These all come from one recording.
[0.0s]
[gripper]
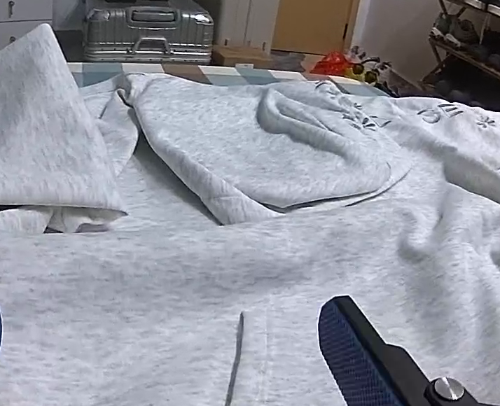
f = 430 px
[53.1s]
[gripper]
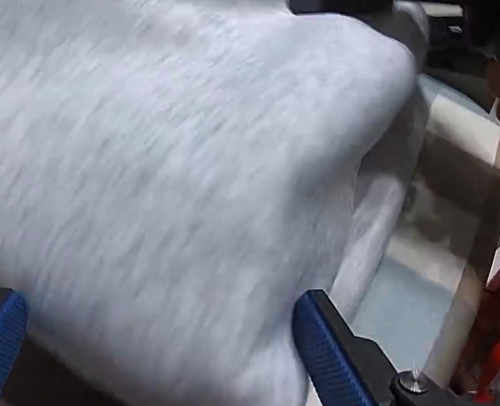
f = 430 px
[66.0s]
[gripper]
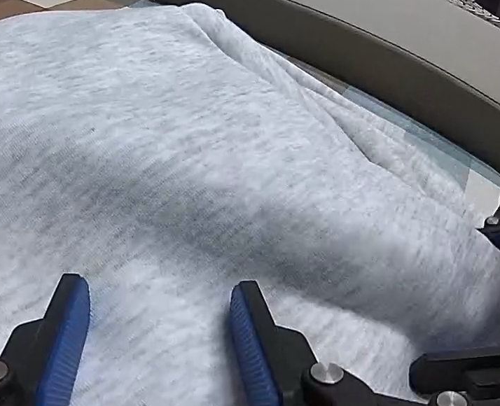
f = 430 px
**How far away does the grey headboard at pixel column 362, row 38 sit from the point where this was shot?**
about 32.7 cm

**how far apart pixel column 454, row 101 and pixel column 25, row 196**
about 29.9 cm

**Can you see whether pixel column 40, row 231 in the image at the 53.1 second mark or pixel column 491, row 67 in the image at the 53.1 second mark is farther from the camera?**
pixel column 491, row 67 in the image at the 53.1 second mark

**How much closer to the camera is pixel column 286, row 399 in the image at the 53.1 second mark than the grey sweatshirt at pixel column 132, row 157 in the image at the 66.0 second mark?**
3.5 cm

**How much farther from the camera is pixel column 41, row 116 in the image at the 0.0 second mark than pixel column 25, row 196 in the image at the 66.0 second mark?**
16.1 cm

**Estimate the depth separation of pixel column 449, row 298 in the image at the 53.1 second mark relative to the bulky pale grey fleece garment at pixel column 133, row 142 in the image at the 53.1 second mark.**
about 7.0 cm

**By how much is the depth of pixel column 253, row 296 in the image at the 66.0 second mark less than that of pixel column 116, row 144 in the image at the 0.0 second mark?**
23.6 cm

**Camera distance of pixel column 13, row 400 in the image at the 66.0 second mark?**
about 6.8 cm

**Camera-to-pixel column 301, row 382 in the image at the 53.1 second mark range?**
about 10.8 cm

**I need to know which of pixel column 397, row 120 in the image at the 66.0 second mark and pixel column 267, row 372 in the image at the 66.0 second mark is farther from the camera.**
pixel column 397, row 120 in the image at the 66.0 second mark

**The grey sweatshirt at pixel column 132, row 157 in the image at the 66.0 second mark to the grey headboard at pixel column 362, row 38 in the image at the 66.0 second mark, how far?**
about 25.8 cm

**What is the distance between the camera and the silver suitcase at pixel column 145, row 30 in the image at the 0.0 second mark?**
about 135.3 cm

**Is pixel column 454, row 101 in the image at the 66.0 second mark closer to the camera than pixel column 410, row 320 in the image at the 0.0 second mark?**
no

